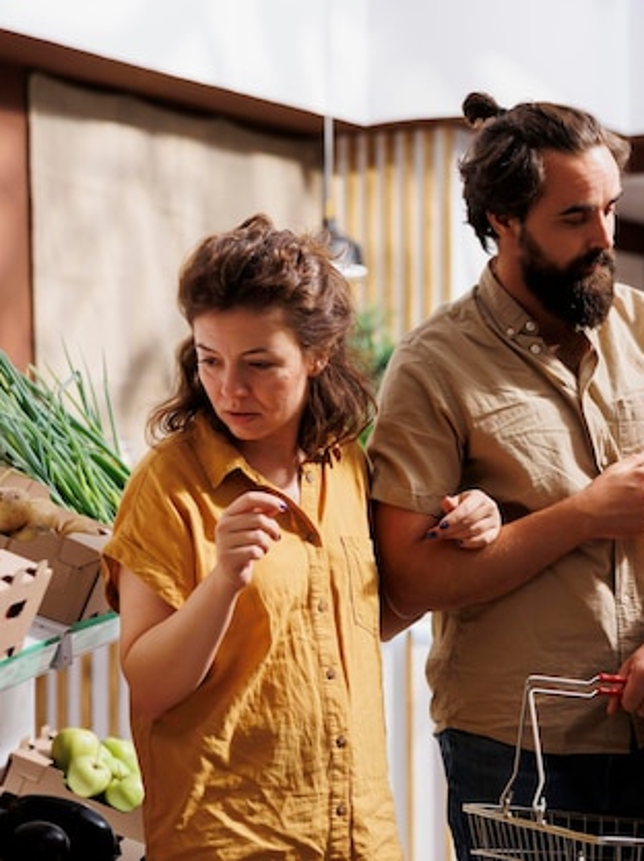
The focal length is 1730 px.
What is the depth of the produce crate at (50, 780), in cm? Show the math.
Edge pixels: (10, 756), (142, 811)
Real size: about 23.1 cm
Size in pixels = sqrt((142 - 10)^2 + (811 - 756)^2) = 143 px
Distance = focal length * real size / size in pixels = 1730 * 23.1 / 143 = 279.5 cm
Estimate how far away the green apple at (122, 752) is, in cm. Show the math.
Edge pixels: (110, 736), (138, 772)
Real size: about 7.9 cm
Size in pixels = sqrt((138 - 110)^2 + (772 - 736)^2) = 46 px
Distance = focal length * real size / size in pixels = 1730 * 7.9 / 46 = 297.1 cm
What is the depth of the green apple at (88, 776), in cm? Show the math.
Edge pixels: (65, 777), (112, 777)
Real size: about 7.7 cm
Size in pixels = 112 - 65 = 47 px
Distance = focal length * real size / size in pixels = 1730 * 7.7 / 47 = 283.4 cm
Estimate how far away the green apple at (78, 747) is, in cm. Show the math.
Edge pixels: (51, 758), (95, 734)
Real size: about 8.3 cm
Size in pixels = sqrt((95 - 51)^2 + (758 - 734)^2) = 50 px
Distance = focal length * real size / size in pixels = 1730 * 8.3 / 50 = 287.2 cm
